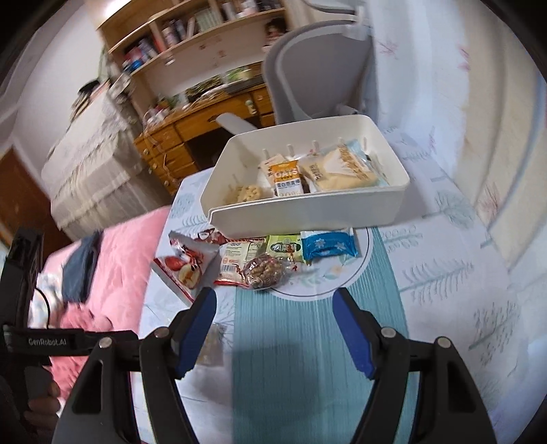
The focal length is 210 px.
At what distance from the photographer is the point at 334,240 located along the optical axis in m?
0.293

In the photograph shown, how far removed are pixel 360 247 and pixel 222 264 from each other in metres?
0.220

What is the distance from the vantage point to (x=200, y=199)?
12.63 inches

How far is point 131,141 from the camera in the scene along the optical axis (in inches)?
44.36

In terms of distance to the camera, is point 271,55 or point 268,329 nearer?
point 268,329

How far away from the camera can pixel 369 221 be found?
302 millimetres

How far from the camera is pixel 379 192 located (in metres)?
0.244

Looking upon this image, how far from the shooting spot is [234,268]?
31.9cm

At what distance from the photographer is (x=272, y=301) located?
0.286 metres

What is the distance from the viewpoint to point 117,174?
111.3cm

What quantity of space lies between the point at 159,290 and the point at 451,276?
1.637ft

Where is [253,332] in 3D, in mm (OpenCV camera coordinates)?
(-29, 131, 265)

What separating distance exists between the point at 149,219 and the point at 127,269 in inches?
8.78

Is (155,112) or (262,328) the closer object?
(262,328)

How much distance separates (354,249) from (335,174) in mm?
120

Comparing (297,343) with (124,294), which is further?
(124,294)

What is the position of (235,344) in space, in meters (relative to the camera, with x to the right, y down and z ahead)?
(-0.054, 0.150, 0.259)

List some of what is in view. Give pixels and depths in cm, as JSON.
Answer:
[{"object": "grey office chair", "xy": [318, 75], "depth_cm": 45.4}, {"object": "large cream-coloured wrapped pastry", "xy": [342, 171], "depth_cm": 30.8}, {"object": "orange oat bar packet", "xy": [287, 178], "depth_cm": 34.8}]
